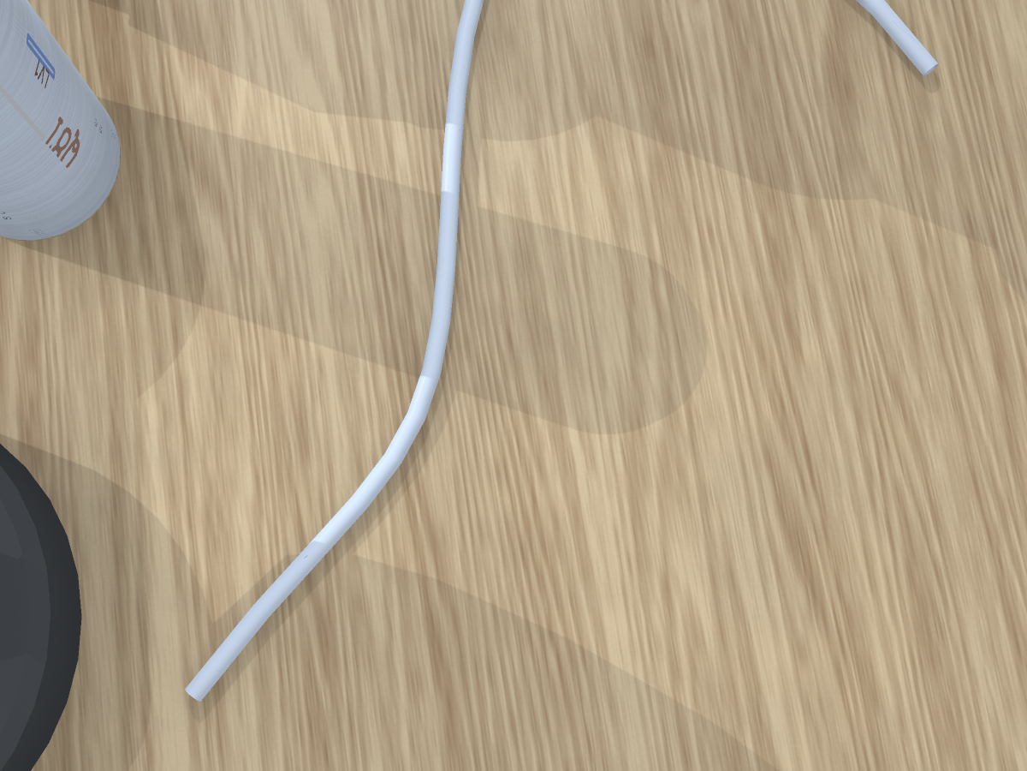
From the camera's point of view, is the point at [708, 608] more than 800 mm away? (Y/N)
N
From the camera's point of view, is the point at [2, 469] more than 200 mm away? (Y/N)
Y
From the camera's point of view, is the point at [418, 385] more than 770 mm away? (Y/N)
N
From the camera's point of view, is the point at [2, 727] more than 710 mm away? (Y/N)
N
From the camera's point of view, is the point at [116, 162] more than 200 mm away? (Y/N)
Y
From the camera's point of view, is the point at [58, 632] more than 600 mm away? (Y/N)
N
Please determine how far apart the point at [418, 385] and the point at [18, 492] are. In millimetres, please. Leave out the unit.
116
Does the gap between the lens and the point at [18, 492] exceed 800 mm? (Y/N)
N
